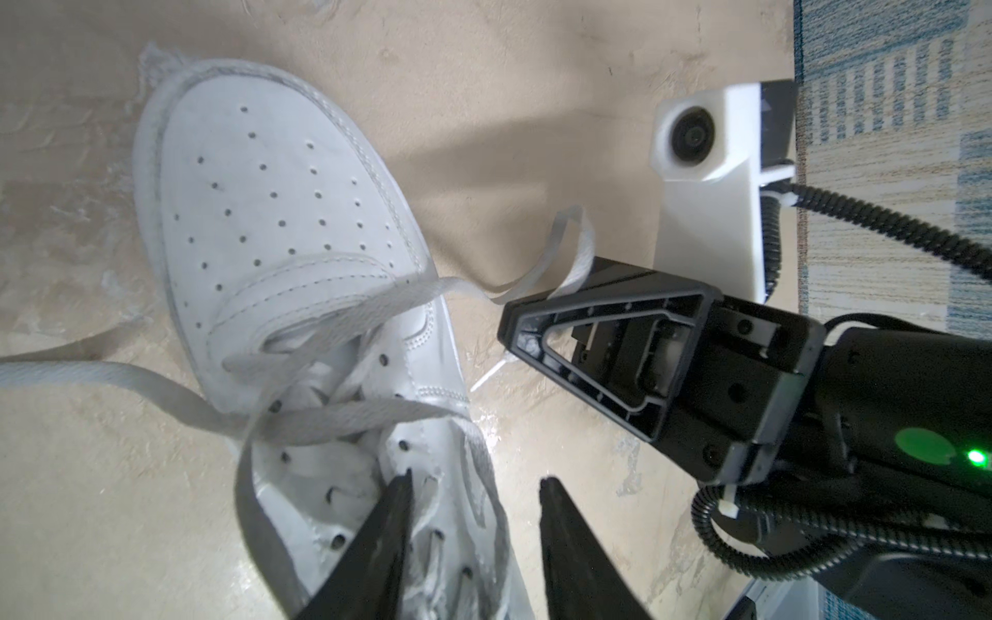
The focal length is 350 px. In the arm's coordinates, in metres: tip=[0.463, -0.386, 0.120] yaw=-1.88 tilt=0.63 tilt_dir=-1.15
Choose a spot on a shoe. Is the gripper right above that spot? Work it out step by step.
Shoe: at (294, 269)
Spot straight below the gripper: (454, 477)
Error right in the picture ≈ -0.040 m
Error up in the picture ≈ 0.059 m
Picture right, in the arm's axes = (cos(yaw), sin(yaw)) = (cos(-1.88), sin(-1.88)) = (-0.304, -0.953)
Picture up, in the arm's axes = (-sin(yaw), cos(yaw)) = (0.953, -0.304)
Move = error right × picture right + error up × picture up = -0.040 × (-0.304, -0.953) + 0.059 × (0.953, -0.304) = (0.068, 0.020) m
Target = tip + move = (0.463, -0.386) + (0.068, 0.020) = (0.531, -0.366) m
Distance to move = √(0.068² + 0.020²) = 0.071 m
Lined up (within 0.02 m)? 0.071 ≥ 0.02, so no
